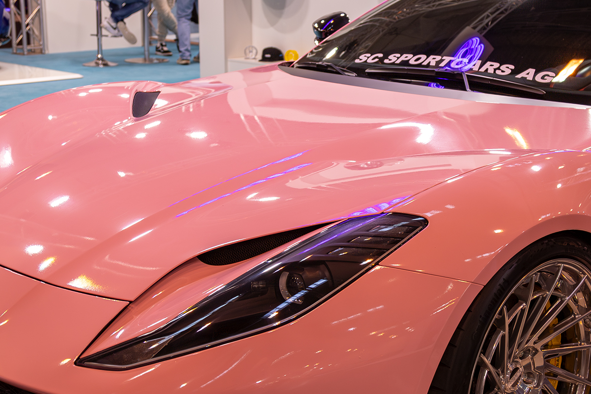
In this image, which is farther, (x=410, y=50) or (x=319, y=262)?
(x=410, y=50)

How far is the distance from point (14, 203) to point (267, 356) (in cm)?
75

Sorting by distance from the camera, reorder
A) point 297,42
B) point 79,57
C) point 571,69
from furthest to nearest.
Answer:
point 79,57
point 297,42
point 571,69

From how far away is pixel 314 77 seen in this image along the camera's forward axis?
2.83 metres

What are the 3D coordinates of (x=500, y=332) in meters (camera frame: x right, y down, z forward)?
(0.39, 0.26, 1.78)

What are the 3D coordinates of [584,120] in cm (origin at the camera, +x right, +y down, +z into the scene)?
(67, -18, 219)

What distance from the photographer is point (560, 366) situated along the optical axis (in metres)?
2.03

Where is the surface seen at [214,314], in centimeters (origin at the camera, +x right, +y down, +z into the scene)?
(-13, 19, 159)

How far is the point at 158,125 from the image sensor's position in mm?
2341

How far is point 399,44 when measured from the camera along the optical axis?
9.43ft

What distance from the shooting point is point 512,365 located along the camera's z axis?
186cm

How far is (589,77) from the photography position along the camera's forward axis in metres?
2.43

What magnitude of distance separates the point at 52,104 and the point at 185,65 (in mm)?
8380

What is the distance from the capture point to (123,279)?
5.53 feet

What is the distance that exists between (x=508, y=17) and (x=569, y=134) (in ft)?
2.40

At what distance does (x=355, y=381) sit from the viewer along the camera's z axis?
5.17 feet

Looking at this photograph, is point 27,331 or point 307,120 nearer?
point 27,331

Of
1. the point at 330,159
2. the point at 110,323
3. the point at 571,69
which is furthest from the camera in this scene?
the point at 571,69

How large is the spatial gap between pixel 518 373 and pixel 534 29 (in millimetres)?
1144

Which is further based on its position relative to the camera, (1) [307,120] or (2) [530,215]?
(1) [307,120]

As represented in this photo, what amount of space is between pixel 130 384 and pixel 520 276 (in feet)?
2.41

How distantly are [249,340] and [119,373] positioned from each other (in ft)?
0.69

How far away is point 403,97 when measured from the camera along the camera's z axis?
8.15ft
